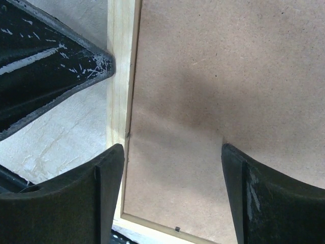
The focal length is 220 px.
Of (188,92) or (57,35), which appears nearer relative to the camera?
(57,35)

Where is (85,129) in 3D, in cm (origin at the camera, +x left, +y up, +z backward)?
(6.4, -0.6, -19.0)

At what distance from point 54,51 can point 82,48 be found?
15mm

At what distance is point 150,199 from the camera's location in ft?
0.674

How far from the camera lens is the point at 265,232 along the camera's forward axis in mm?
78

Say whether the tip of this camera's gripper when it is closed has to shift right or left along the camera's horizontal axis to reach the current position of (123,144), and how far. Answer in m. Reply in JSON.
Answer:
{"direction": "left", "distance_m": 0.038}

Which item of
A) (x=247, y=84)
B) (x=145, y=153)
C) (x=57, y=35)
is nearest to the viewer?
(x=57, y=35)

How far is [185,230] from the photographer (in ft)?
0.707

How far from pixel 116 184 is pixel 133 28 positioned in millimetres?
91

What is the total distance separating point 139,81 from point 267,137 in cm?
9.2

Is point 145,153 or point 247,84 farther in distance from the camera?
point 145,153

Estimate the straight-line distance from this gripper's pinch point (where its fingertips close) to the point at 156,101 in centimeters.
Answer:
3.4

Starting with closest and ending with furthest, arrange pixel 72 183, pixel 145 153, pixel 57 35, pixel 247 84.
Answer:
1. pixel 72 183
2. pixel 57 35
3. pixel 247 84
4. pixel 145 153

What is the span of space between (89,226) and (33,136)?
15.8cm

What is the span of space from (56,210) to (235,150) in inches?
3.75

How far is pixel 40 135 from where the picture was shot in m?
0.212

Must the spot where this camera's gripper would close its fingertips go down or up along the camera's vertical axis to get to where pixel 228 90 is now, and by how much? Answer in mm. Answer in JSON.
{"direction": "up", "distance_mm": 37}

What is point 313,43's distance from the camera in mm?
107

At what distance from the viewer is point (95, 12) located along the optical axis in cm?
13.7

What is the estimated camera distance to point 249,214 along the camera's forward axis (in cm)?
9.3

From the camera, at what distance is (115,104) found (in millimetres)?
162

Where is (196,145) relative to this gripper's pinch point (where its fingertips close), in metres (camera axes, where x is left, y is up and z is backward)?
(-0.018, 0.001, -0.010)

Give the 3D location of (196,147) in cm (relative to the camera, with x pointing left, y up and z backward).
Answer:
(-2.5, -1.8, -16.0)

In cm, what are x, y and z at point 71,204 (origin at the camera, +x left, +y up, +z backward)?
(3.1, -2.8, -7.6)

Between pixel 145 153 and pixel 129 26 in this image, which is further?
pixel 145 153

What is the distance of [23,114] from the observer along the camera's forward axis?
10.0 cm
